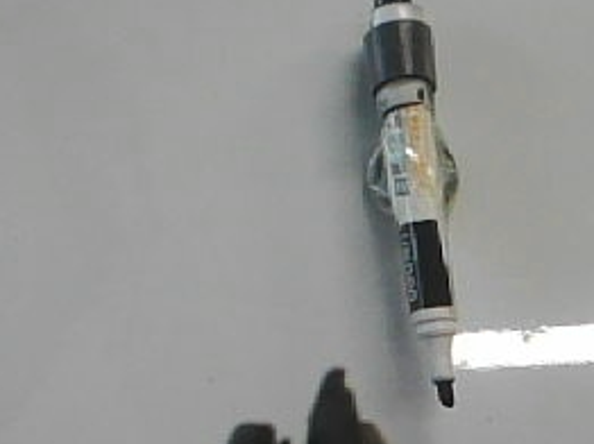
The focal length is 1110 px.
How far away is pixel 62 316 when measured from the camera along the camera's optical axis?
377mm

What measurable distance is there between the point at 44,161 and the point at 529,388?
0.182m

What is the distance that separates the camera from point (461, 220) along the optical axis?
0.377m

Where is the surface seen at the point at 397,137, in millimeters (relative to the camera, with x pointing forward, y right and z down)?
(362, 33, -28)

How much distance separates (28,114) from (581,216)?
0.635ft

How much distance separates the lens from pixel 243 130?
15.22 inches

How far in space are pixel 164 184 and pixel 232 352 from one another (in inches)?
2.47

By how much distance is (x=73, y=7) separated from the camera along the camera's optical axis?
0.395 m

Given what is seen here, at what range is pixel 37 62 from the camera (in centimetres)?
39.2

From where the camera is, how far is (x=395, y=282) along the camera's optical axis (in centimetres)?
37.4

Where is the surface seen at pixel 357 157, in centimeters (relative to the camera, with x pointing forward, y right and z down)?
(38.4, 2.1, -2.2)

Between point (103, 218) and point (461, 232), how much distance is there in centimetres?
12.3

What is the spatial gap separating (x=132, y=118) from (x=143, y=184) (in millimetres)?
24

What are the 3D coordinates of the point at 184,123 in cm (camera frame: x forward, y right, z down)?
(38.8, -3.9, -3.4)

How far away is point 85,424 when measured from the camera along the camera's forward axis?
0.370 meters

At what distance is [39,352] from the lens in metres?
0.375

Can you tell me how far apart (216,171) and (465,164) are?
0.086 metres

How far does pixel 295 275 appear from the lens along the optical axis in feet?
1.236
